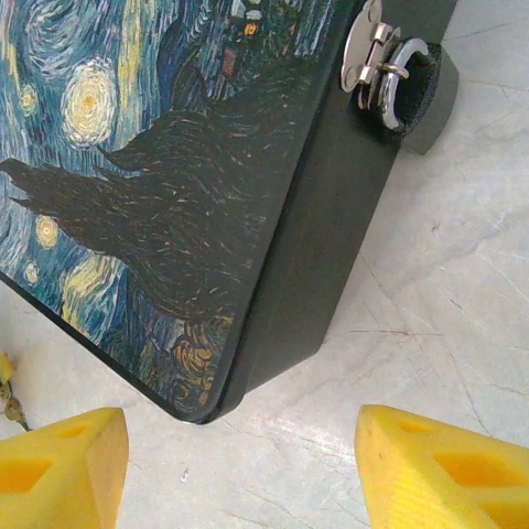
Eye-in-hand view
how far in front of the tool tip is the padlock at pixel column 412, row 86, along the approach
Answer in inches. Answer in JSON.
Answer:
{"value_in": 3.2}
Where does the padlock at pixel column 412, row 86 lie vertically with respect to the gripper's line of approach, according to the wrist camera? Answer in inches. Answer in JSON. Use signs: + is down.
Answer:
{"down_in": -2.5}
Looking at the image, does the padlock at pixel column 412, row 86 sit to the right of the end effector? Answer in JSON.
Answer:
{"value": true}
